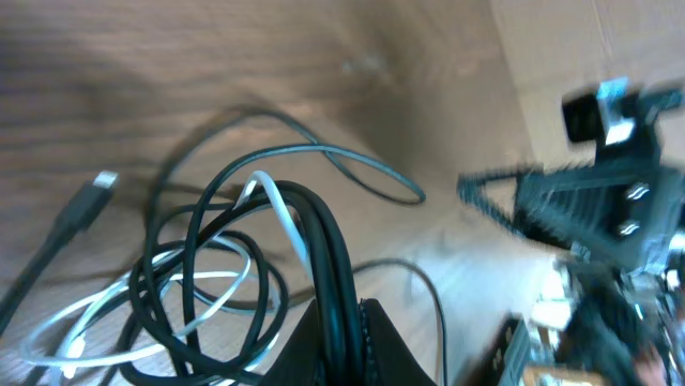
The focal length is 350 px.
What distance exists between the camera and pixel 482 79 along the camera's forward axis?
638 millimetres

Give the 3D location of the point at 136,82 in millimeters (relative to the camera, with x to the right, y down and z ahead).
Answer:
(-134, -72, 221)

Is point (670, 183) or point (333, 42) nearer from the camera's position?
point (670, 183)

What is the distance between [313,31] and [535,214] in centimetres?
26.5

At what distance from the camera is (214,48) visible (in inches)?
10.39

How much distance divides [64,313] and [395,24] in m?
0.450

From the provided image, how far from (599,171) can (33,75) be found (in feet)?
1.048

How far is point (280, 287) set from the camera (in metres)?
0.270

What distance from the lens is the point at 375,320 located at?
0.259 ft

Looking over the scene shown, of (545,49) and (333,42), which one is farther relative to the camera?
(545,49)

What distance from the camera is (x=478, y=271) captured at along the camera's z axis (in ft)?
1.674

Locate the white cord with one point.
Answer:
[217,303]

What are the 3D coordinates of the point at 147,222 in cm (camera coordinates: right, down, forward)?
(-12.3, 1.8, 21.4)

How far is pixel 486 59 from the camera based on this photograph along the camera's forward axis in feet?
2.197

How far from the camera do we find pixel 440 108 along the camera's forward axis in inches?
19.89

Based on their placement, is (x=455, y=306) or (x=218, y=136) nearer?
(x=218, y=136)

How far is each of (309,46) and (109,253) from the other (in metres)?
0.247

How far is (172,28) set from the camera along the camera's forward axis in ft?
0.799
